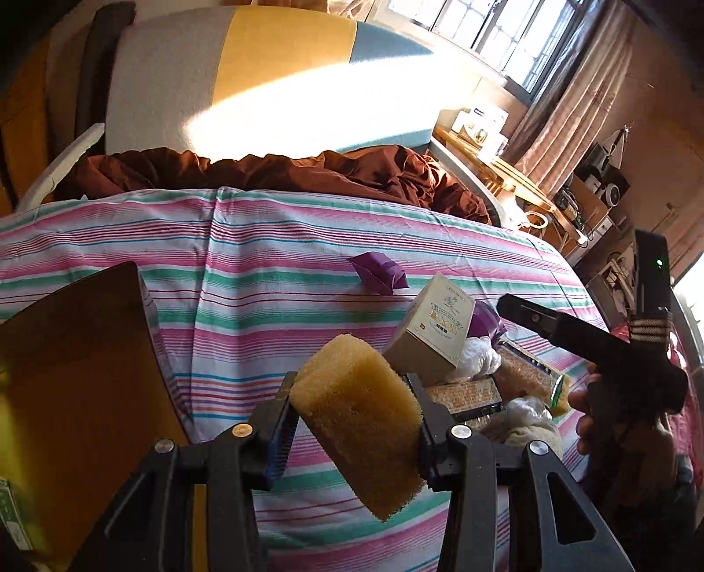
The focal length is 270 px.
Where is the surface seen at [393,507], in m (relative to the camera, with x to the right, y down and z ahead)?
(0.015, 0.071, 0.076)

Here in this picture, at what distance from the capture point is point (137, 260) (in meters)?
0.20

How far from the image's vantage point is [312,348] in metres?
0.22

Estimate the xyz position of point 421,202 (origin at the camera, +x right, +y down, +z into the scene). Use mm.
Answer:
(167, -247, 584)

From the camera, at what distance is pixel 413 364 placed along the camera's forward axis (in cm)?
21.6

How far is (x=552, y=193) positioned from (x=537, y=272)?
1326mm

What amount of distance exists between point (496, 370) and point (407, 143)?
84.6 cm

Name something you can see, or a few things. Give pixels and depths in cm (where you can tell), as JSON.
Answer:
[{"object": "striped bedspread", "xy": [264, 272], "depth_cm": 24.9}, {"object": "purple packet", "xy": [483, 319], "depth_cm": 27.8}, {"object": "yellow sponge", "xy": [356, 422], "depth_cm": 8.2}, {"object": "dark open box", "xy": [79, 352]}, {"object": "cream carton", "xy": [433, 331], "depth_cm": 20.8}]

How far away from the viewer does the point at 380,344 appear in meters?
0.25

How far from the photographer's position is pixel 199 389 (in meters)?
0.17

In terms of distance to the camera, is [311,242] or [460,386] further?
[311,242]

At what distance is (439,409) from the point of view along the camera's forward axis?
0.288ft

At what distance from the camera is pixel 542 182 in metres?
1.23

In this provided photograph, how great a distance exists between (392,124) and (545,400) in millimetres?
884

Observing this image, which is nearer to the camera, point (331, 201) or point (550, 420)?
point (550, 420)

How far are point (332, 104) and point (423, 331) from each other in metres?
0.78

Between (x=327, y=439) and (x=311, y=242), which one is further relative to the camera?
(x=311, y=242)

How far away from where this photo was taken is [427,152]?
85.9 centimetres
